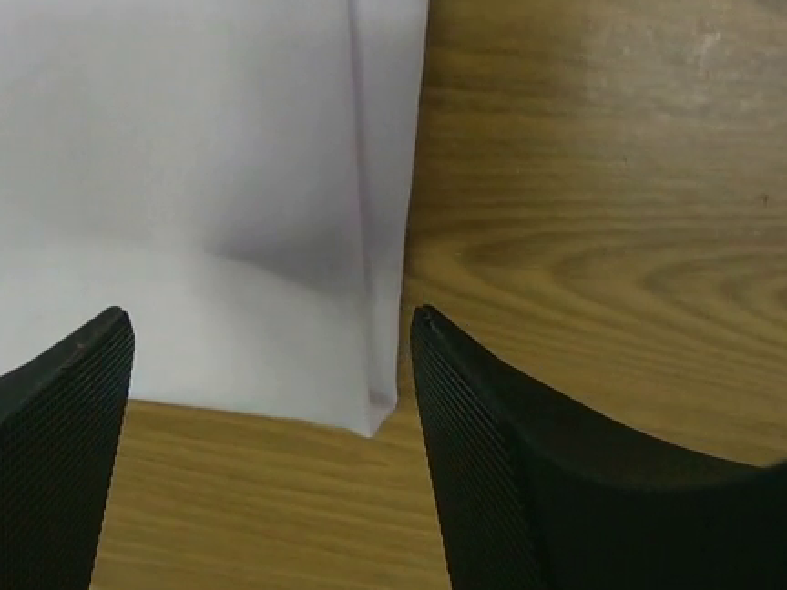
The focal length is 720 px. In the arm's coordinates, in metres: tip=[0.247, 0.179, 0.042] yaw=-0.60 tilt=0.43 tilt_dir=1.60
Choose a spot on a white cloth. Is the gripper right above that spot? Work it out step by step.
White cloth: at (62, 51)
Spot straight below the gripper: (299, 255)
Error right in the image ≈ -0.052 m
Error up in the image ≈ 0.047 m
Image right, in the arm's axes = (cos(yaw), sin(yaw)) = (cos(-0.60), sin(-0.60)) = (0.825, -0.565)
Image up, in the arm's axes = (-sin(yaw), cos(yaw)) = (0.565, 0.825)
Move = error right × image right + error up × image up = -0.052 × (0.825, -0.565) + 0.047 × (0.565, 0.825) = (-0.016, 0.068) m
Goal = tip + move = (0.247, 0.179) + (-0.016, 0.068) = (0.231, 0.247) m
Distance to move = √((-0.016)² + 0.068²) = 0.070 m
Lined up (within 0.02 m)? 0.070 ≥ 0.02, so no
